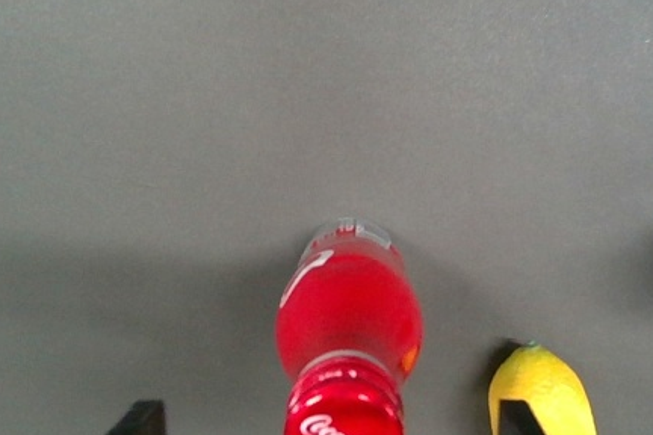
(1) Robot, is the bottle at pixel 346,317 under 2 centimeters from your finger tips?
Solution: No
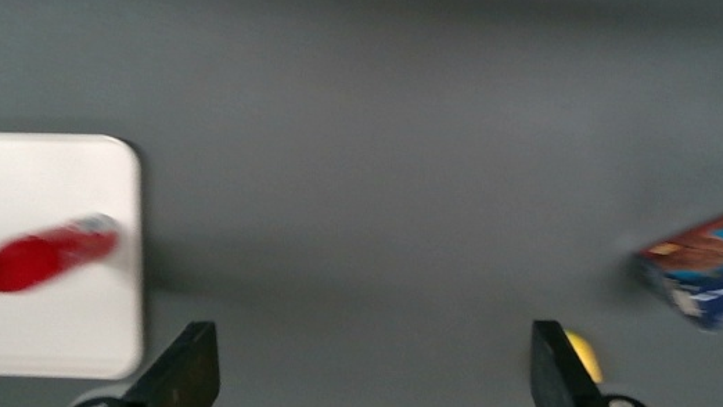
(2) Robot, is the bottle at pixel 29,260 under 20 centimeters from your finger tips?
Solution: No
